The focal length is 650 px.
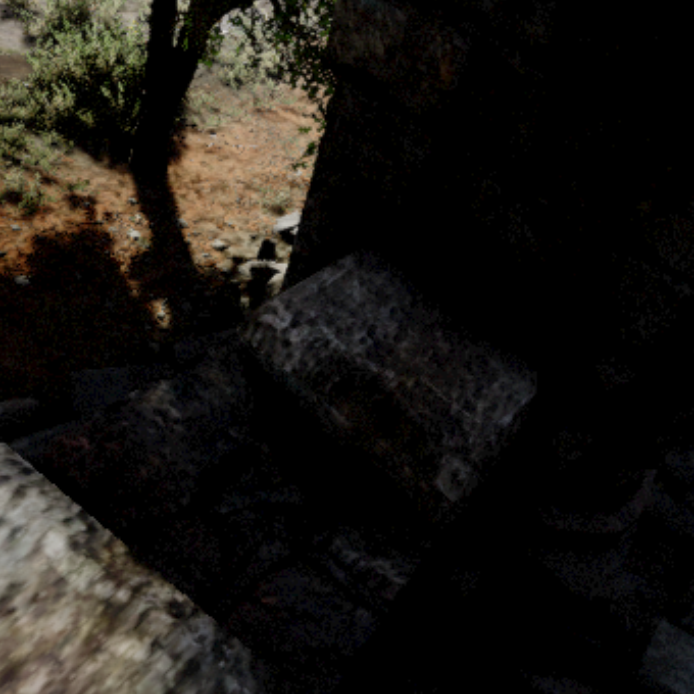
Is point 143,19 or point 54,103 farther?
point 143,19

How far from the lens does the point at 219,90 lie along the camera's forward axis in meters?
9.11

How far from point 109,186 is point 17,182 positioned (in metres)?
0.81

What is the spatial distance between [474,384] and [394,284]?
0.44 metres

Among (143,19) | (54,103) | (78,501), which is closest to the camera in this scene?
(78,501)

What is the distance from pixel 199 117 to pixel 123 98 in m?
1.01

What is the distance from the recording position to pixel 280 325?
187cm

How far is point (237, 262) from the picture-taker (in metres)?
6.66

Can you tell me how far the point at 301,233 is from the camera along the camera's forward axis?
248 centimetres

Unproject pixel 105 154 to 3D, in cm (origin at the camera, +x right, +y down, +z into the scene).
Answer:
(-255, -212, 733)

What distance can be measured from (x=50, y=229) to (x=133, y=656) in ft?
19.0

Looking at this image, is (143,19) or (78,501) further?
(143,19)

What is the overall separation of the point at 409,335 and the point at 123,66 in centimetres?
734

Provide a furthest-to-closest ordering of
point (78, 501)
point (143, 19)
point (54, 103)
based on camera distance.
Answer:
point (143, 19)
point (54, 103)
point (78, 501)

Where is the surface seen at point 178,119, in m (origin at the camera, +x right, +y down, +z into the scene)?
(-1.95, -2.74, 7.92)

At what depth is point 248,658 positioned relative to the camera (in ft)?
3.92

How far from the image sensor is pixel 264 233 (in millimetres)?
7110

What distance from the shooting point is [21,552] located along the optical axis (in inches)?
46.9

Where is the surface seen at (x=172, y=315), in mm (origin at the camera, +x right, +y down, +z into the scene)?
(-1462, -311, 5933)

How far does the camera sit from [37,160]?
695 centimetres

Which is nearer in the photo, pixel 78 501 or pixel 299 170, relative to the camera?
pixel 78 501

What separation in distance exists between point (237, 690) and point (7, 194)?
640cm

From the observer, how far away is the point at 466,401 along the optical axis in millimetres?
1863
